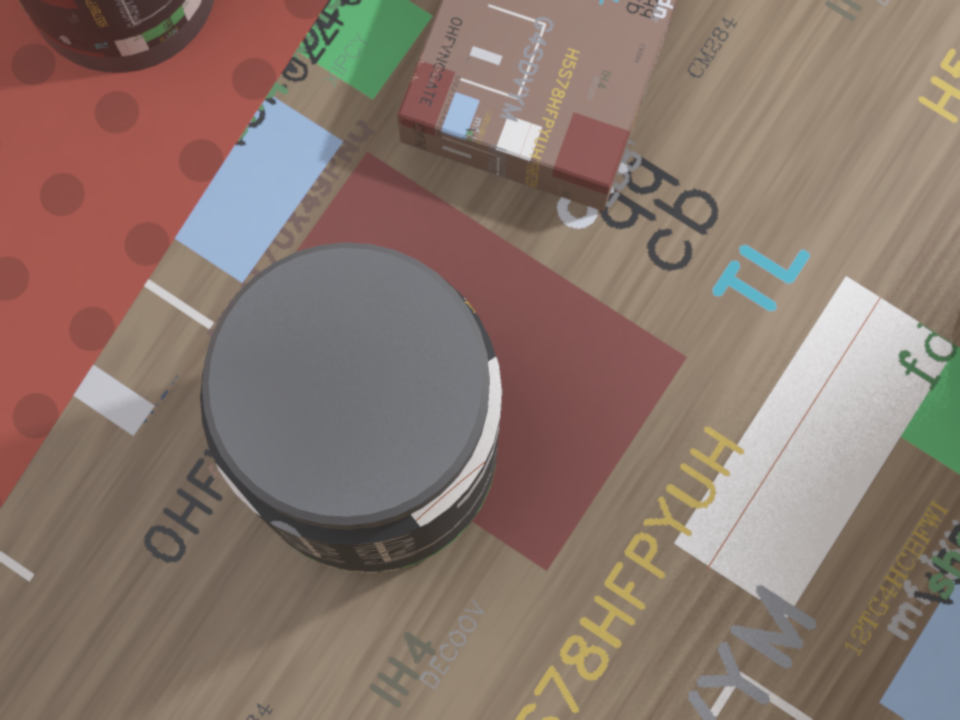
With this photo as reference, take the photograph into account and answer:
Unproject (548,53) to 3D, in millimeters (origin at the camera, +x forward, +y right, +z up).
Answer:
(576, 22, 99)

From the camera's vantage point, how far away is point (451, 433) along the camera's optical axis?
46.2 cm

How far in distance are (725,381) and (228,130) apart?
18.6 cm

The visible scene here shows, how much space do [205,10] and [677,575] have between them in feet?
0.804

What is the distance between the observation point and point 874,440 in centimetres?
58.0

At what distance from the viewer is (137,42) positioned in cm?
58.2

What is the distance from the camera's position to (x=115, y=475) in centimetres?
57.7

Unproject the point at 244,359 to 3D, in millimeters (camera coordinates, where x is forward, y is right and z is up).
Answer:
(465, -61, 0)

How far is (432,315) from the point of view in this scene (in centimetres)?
46.8

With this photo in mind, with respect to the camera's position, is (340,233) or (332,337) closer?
(332,337)

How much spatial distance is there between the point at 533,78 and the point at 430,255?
68 millimetres

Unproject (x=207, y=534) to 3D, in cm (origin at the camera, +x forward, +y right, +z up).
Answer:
(57.4, -8.7, -5.6)

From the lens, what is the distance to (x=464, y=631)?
56.8 cm

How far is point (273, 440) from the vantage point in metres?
0.461

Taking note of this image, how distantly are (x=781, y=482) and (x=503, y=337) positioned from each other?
102 mm

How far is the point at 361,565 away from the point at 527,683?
0.228ft

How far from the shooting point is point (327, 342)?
0.466m

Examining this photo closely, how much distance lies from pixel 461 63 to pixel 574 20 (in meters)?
0.039

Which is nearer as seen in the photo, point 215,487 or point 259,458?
point 259,458

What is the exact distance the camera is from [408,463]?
1.510ft
